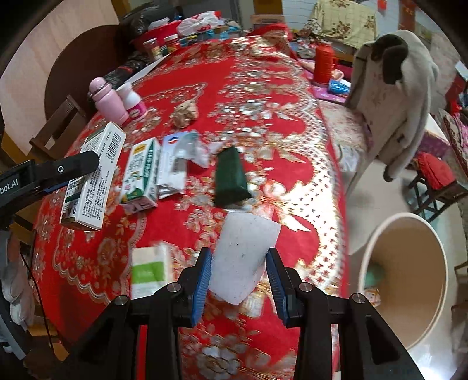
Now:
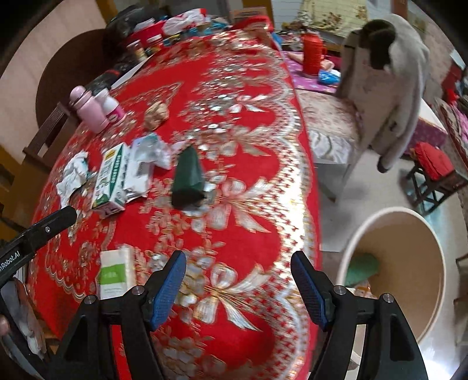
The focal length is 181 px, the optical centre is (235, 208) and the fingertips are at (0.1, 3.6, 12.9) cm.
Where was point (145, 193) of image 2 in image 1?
[183, 190]
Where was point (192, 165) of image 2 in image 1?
[236, 166]
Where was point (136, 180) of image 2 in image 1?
[172, 176]
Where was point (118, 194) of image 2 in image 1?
[152, 189]
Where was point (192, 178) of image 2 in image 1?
[238, 178]
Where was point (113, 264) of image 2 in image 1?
[148, 262]
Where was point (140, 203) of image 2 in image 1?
[175, 200]
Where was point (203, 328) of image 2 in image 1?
[249, 323]
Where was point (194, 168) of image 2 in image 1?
[238, 169]
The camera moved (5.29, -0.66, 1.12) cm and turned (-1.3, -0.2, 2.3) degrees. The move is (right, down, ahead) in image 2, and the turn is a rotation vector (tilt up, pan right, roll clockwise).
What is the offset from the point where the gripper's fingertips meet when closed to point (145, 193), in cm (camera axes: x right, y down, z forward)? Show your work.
Match in image 1: (183, 190)
Lens distortion: too large to triangulate
Estimated depth ≈ 22.6 cm
Right of the camera ≈ -12.2 cm
Down from the camera ≈ -2.0 cm
Offset = (right, down, depth) - fingertips = (-12.2, -2.0, 22.6) - (0.1, 3.6, 12.9) = (-12.3, -5.6, 9.7) cm
Between the fingers? no
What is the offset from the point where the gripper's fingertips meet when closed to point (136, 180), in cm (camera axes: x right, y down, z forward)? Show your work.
Match in image 1: (172, 176)
Lens distortion: too large to triangulate
Estimated depth ≈ 23.1 cm
Right of the camera ≈ -14.2 cm
Down from the camera ≈ -4.0 cm
Offset = (right, down, depth) - fingertips = (-14.2, -4.0, 23.1) - (0.1, 3.6, 12.9) = (-14.3, -7.6, 10.2) cm
Between the fingers? no
